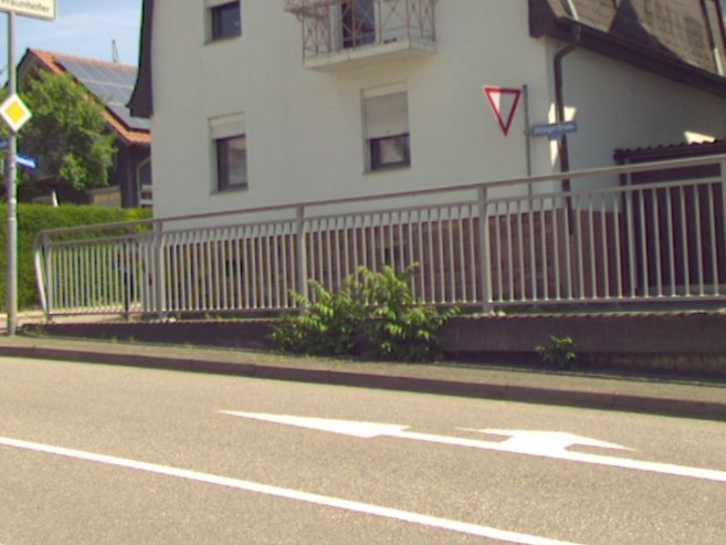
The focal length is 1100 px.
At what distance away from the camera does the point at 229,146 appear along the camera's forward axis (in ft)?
70.6

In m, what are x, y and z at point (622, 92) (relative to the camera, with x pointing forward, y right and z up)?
(19.08, 4.50, 3.05)

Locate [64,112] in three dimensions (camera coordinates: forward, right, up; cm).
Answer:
(3380, -926, 484)

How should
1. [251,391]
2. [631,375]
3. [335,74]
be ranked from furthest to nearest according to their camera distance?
[335,74], [251,391], [631,375]

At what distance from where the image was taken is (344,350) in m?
11.8

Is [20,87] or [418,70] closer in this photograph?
[418,70]

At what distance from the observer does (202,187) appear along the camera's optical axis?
69.4 ft

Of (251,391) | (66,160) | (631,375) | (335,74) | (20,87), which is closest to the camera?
(631,375)

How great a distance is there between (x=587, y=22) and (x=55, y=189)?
26302 millimetres

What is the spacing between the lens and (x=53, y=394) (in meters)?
11.1

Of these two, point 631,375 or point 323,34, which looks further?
point 323,34

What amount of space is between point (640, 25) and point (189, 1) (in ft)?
28.1

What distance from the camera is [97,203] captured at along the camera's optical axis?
127 feet

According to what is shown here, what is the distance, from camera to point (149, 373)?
40.8ft

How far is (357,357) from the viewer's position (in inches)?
462

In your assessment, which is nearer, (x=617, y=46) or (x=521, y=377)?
(x=521, y=377)

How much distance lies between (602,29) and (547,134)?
2.67m

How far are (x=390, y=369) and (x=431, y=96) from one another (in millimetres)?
7838

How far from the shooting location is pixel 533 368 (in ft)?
34.6

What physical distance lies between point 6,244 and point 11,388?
66.0ft

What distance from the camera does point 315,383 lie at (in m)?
10.9

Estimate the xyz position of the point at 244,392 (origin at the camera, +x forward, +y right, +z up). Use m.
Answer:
(10.71, -1.14, -1.12)

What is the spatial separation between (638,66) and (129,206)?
22.7 m
